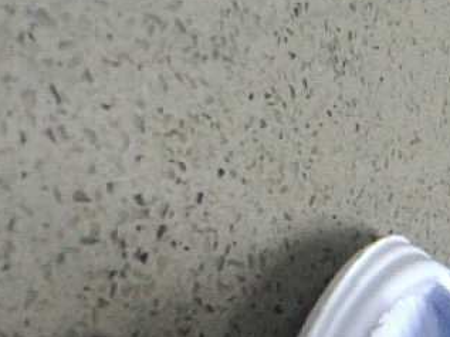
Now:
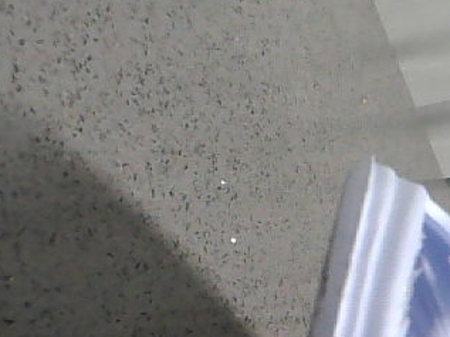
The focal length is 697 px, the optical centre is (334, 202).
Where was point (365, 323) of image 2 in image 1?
moved
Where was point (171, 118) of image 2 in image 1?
out of view
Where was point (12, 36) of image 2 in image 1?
[440, 74]
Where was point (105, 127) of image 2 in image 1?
out of view
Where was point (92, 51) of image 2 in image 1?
out of view
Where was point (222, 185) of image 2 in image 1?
out of view
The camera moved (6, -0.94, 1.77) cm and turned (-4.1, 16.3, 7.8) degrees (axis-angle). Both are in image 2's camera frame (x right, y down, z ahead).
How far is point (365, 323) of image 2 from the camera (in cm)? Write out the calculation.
In image 1: it moved, so can't triangulate
Depth ≈ 9.4 cm
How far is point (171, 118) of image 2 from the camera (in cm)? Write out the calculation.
In image 1: out of view, so can't triangulate
Depth ≈ 29.1 cm
